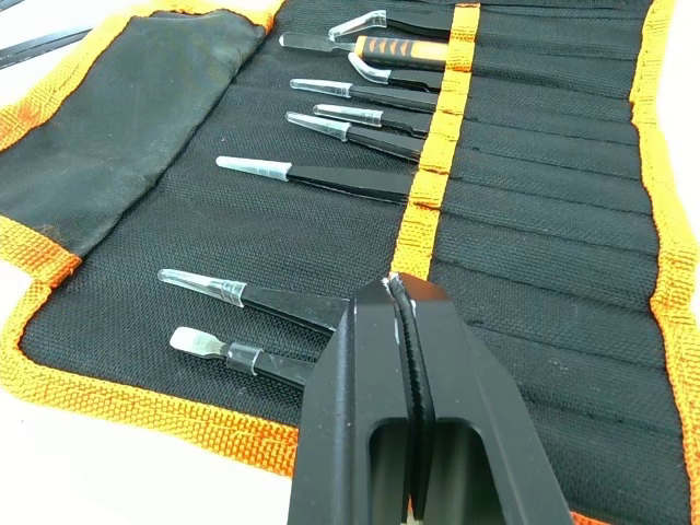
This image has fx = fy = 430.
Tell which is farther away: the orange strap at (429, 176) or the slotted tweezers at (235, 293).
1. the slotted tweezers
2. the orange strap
2

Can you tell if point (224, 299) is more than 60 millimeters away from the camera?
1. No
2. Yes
2

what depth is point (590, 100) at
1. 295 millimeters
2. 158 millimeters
2

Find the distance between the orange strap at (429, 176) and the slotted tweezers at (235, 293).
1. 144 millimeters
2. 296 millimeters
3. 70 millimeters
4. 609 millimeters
3

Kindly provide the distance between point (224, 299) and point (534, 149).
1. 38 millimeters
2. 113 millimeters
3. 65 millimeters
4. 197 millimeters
2

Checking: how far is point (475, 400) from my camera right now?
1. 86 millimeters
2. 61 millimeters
2

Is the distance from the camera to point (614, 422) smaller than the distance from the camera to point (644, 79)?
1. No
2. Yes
2

